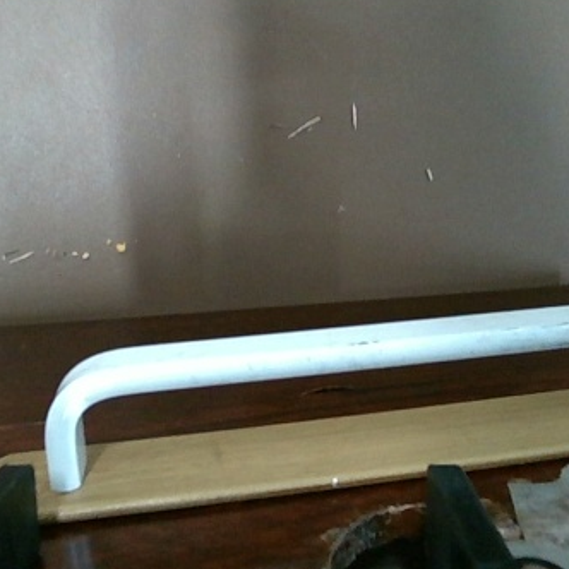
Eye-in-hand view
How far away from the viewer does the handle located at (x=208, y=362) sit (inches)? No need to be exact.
6 inches.

